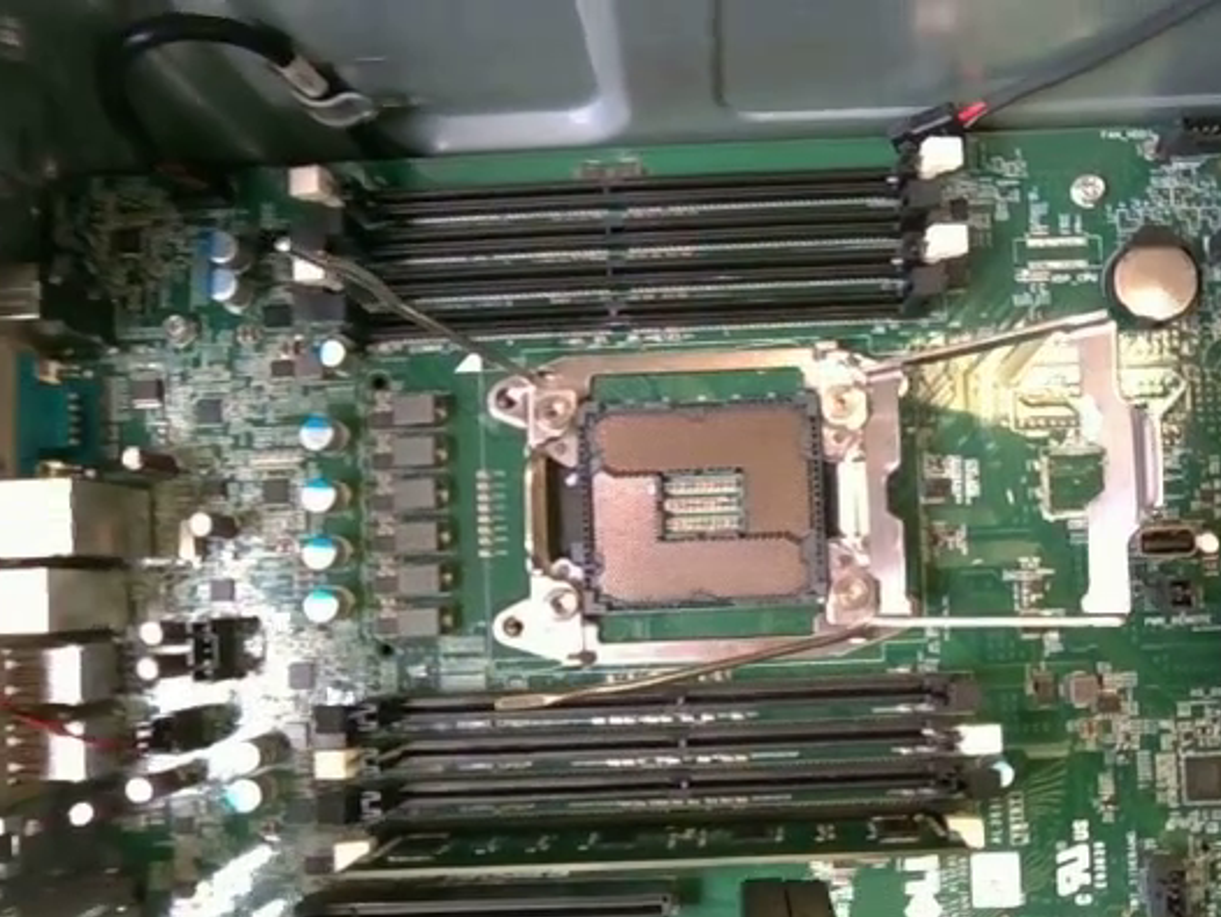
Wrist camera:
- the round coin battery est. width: 2.3 cm
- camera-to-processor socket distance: 22.5 cm
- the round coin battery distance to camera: 22.2 cm
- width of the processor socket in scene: 5.7 cm
